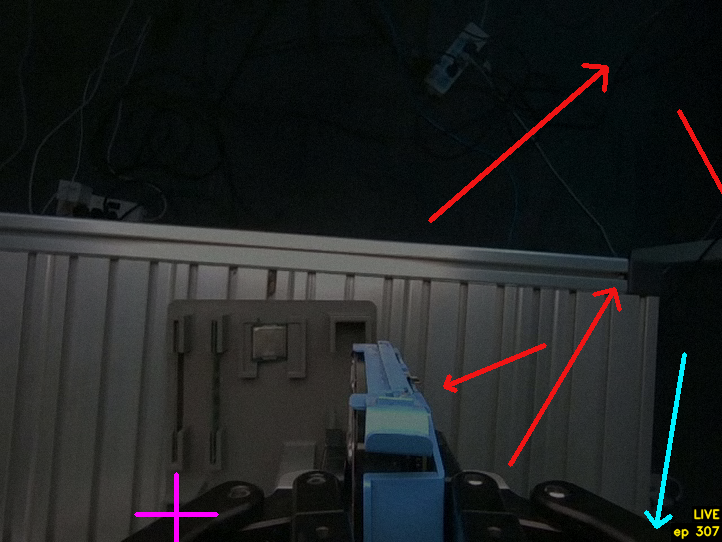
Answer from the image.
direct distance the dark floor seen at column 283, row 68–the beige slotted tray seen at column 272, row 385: 1.1 meters
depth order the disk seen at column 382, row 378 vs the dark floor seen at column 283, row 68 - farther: the dark floor
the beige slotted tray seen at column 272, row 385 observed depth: 0.4 meters
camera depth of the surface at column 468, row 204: 1.3 meters
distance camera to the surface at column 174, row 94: 1.3 meters
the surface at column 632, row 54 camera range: 1.4 meters
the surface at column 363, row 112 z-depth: 1.3 meters
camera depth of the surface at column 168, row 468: 0.4 meters
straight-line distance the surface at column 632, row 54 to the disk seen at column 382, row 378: 1.6 meters
